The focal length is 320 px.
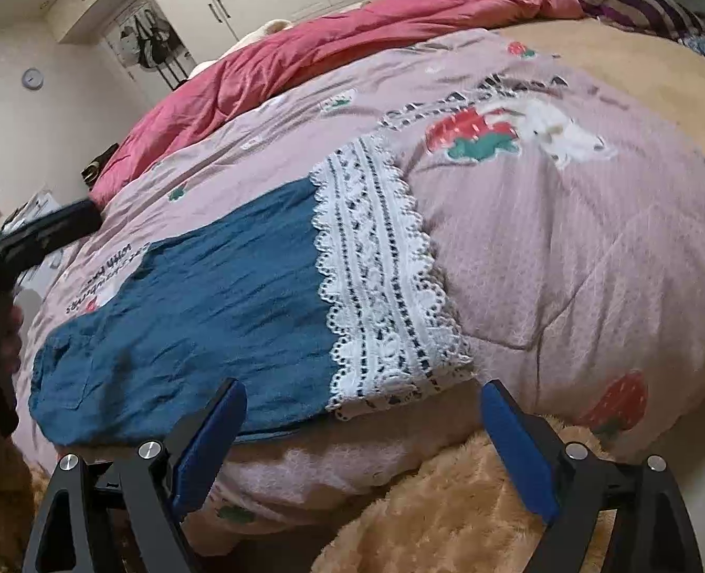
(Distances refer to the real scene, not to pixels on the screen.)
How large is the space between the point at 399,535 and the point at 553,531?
0.11 meters

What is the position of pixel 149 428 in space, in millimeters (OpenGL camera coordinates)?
(-143, -97, -176)

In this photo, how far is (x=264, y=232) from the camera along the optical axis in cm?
24.8

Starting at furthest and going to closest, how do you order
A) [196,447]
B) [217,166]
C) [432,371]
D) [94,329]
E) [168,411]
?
[217,166] > [94,329] > [168,411] > [432,371] > [196,447]

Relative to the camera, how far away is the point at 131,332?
0.25 m

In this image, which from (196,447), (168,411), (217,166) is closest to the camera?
(196,447)

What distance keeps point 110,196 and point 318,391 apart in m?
1.10

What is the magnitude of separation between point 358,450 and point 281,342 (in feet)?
0.24

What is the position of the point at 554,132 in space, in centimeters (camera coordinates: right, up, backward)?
(15.9, 12.5, -19.8)

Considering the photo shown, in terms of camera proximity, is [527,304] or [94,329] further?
[94,329]

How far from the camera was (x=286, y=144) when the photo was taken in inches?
15.89

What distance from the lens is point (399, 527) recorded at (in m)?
0.13

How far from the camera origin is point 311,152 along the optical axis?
0.35 metres

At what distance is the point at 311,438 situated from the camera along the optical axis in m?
0.16

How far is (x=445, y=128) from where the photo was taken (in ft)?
0.81

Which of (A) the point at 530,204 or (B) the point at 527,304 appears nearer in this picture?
(B) the point at 527,304

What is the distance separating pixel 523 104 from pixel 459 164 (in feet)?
0.44

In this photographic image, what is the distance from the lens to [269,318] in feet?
0.63

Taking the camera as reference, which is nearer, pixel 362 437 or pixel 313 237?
pixel 362 437

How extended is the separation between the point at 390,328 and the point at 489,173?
0.410ft

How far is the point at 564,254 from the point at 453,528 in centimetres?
14.4

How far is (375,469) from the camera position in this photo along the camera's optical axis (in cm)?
15.3

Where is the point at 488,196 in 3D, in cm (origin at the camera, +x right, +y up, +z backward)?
(8.2, 5.5, -17.6)
